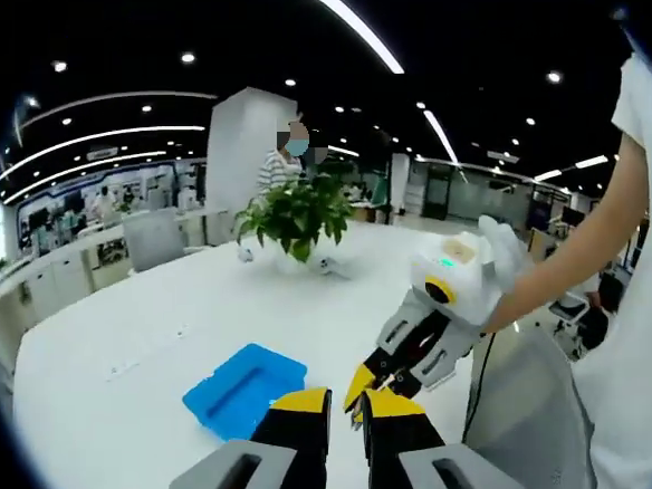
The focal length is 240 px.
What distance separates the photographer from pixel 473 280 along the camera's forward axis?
0.13 meters

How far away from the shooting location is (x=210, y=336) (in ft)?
1.47

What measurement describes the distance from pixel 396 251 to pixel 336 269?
0.43 meters

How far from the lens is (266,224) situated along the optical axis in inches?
28.58

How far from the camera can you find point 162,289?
2.097ft

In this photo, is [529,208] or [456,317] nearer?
[456,317]

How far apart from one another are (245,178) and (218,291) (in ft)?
7.55

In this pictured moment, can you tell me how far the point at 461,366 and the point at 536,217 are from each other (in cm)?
581.0

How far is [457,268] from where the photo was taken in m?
0.14

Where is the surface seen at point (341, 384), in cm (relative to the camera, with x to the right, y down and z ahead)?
(2.1, 23.2, 34.2)

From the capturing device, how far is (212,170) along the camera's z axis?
2946mm

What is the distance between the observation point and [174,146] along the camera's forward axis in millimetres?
3959

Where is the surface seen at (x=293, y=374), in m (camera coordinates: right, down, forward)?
(-0.057, 0.205, 0.332)

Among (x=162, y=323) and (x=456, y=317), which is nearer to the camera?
(x=456, y=317)

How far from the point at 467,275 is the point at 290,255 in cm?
68.2

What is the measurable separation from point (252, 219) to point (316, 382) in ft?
1.71

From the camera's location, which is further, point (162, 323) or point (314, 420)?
point (162, 323)

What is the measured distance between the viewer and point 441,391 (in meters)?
0.31

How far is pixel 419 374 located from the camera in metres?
0.16

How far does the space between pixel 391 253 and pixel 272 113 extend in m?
2.67

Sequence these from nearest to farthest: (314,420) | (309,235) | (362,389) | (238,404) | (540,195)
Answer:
1. (314,420)
2. (362,389)
3. (238,404)
4. (309,235)
5. (540,195)

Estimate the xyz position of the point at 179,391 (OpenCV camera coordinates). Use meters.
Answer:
(-0.265, 0.240, 0.290)

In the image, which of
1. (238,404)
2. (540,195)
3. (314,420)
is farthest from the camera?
(540,195)
